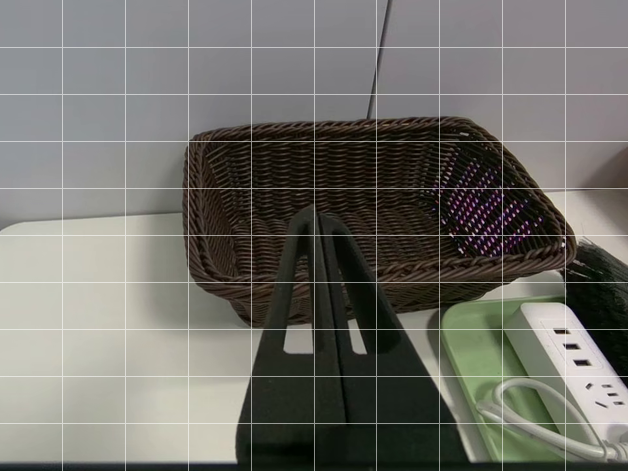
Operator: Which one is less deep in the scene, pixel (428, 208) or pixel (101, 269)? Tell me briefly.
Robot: Pixel (101, 269) is nearer the lens.
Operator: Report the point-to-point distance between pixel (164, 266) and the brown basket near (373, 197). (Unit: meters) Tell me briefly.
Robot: It's about 0.236 m.
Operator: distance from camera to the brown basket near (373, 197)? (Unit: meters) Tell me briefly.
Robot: Roughly 0.476 m from the viewpoint.
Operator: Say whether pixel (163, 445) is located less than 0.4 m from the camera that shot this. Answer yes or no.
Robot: yes
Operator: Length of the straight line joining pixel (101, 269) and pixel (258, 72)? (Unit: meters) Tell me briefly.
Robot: Around 0.245 m, point to point.
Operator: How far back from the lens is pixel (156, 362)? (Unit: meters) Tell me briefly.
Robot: I'd say 0.339 m.
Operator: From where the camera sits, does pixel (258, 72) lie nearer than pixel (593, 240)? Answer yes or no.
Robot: yes
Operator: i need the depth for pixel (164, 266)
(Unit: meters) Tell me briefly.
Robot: 0.414 m or so.
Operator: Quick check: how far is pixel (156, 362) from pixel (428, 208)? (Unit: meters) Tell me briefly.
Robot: About 0.327 m.
